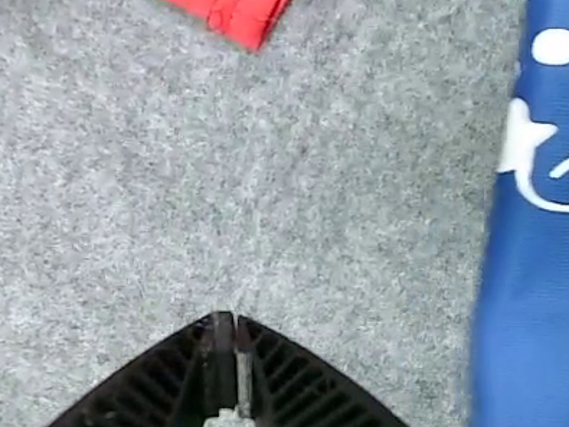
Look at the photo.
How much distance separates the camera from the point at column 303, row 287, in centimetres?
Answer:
22.3 cm.
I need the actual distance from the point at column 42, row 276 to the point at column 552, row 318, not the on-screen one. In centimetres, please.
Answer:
17.2 cm.
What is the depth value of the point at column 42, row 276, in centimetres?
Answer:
22.3 cm.
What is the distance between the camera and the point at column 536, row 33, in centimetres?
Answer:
20.2 cm.
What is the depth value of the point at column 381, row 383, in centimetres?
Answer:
23.0 cm.
